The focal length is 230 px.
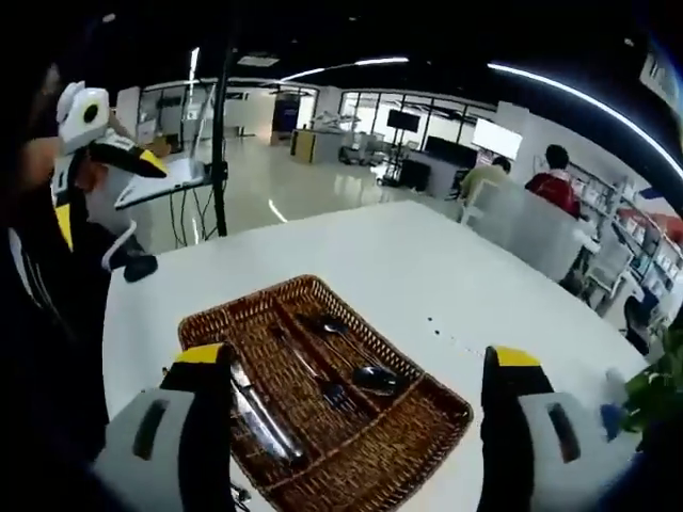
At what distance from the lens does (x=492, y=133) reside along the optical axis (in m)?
2.07

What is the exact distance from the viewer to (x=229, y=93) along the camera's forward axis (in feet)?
14.91

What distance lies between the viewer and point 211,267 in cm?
43.0

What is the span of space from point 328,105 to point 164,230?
5.78 meters

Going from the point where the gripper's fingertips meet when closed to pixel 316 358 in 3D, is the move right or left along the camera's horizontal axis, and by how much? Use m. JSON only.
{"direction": "left", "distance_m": 0.066}

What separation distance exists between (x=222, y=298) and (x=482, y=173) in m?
2.14

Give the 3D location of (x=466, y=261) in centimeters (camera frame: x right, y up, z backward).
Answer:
(34.0, -3.9, -61.8)

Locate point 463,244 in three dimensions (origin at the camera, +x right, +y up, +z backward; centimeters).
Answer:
(37.6, 1.4, -70.9)

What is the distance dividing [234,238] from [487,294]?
2.216 feet

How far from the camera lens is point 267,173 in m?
3.92

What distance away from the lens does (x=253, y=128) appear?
18.262 feet

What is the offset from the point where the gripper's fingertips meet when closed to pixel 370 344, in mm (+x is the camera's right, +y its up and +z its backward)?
(14, -87, -189)

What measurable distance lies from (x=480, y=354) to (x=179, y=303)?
1.907 ft

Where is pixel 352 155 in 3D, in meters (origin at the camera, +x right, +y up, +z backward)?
(-0.030, 2.344, -5.294)

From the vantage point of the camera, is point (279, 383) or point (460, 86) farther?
point (460, 86)

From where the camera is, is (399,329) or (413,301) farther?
(413,301)

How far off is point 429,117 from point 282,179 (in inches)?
155.75

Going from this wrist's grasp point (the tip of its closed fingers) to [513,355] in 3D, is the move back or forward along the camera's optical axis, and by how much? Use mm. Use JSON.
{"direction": "back", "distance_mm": 49}

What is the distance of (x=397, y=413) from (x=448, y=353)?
16.0cm

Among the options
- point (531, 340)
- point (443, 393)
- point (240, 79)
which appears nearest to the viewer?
point (443, 393)

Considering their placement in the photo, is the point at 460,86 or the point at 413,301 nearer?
the point at 413,301

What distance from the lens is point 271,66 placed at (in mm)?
4419

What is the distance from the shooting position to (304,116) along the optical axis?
585.4cm

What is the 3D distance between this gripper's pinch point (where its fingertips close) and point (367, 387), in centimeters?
19.1

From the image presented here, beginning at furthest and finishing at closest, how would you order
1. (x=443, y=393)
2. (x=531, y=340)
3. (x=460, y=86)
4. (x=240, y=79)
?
(x=240, y=79)
(x=460, y=86)
(x=531, y=340)
(x=443, y=393)

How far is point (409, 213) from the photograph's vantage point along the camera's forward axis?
2.809 feet

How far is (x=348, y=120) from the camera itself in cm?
514.1
